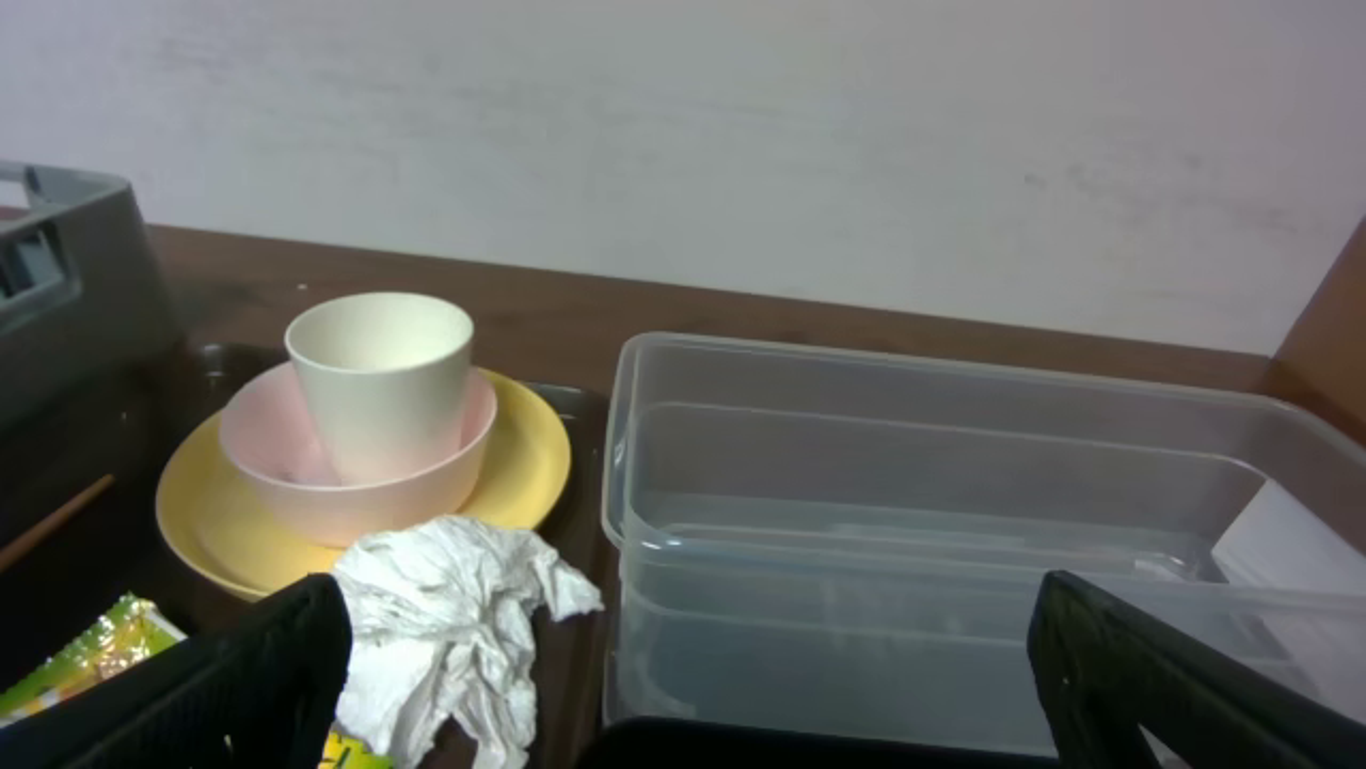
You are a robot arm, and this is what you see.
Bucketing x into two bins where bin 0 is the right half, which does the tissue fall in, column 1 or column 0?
column 1
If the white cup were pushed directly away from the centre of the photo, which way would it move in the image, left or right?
left
